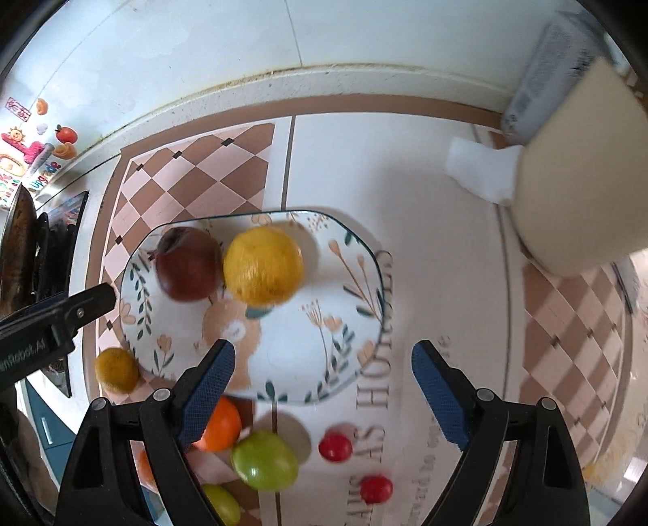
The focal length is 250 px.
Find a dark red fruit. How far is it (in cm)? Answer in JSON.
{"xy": [187, 254], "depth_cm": 17.7}
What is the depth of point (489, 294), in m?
0.20
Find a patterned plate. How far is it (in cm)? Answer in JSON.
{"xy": [302, 349], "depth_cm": 20.8}
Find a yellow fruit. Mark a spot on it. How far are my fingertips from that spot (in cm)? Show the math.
Where the fingertips would meet: at (324, 343), depth: about 12.9 cm
Yellow fruit: at (264, 264), depth: about 16.8 cm
Forward = object depth - fingertip depth = 16.8 - 12.9 = 3.9 cm
Right of the fingertips: about -4.1 cm
Down from the fingertips: about -4.4 cm
Straight-line distance = sqrt(forward^2 + right^2 + down^2) = sqrt(3.9^2 + (-4.1)^2 + (-4.4)^2) = 7.2 cm
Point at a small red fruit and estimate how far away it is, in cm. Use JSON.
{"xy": [336, 448], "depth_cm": 17.7}
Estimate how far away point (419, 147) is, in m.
0.23
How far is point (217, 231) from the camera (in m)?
0.22
